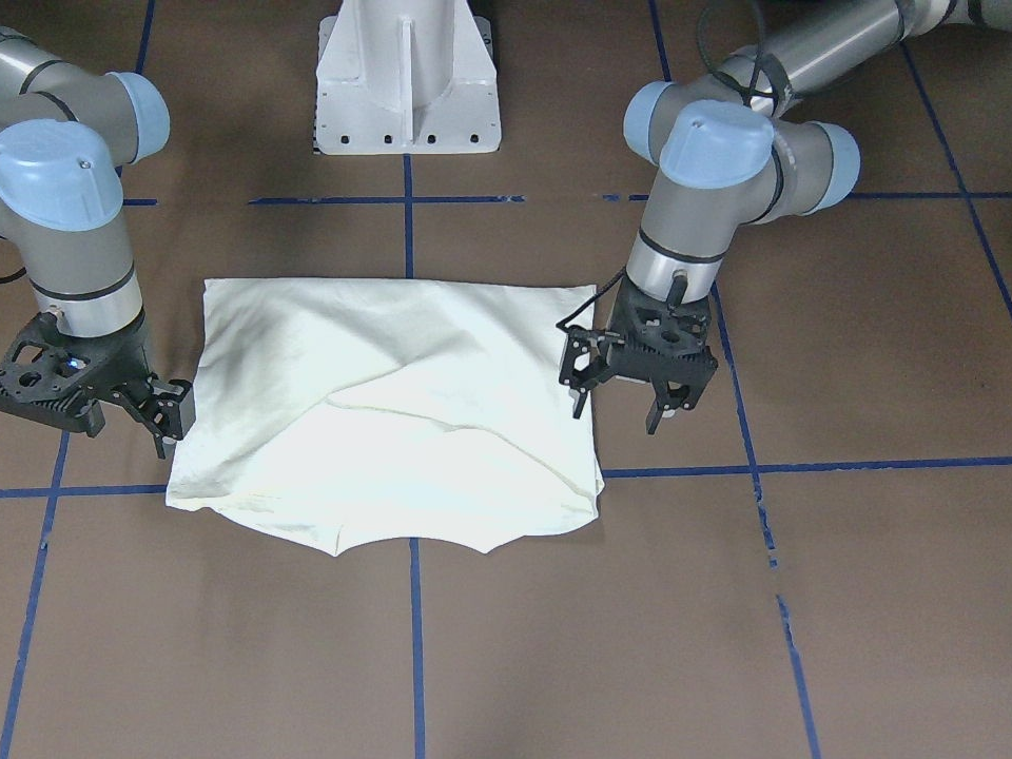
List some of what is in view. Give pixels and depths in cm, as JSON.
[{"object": "cream long-sleeve cat shirt", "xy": [337, 415], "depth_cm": 83.1}]
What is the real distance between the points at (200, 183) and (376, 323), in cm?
33.0
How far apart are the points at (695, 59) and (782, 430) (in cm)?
61.6
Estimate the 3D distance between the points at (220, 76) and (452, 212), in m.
0.417
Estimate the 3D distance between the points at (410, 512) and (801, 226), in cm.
67.3
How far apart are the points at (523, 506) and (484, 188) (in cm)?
45.9
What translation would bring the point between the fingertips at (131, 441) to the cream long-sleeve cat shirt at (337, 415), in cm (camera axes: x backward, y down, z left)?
-10.0, -2.1, -19.0
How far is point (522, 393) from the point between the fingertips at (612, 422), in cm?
13.3
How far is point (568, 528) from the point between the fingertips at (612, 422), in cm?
13.6
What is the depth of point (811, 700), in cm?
75.2
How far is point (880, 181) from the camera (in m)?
1.057
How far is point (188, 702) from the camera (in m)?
0.728
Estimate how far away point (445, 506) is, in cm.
81.7
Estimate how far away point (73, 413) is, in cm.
55.3
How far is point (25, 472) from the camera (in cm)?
81.7
